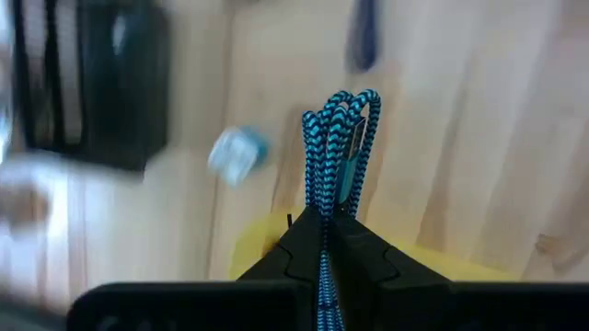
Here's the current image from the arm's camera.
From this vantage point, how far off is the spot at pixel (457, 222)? 25.1 centimeters
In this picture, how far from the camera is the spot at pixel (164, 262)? 30.7 centimeters
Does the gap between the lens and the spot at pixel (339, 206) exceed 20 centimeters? nope
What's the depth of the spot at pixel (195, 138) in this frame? 27.6 centimeters
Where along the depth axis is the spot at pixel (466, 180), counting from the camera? 24.3 centimeters
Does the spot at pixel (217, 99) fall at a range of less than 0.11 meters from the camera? nope
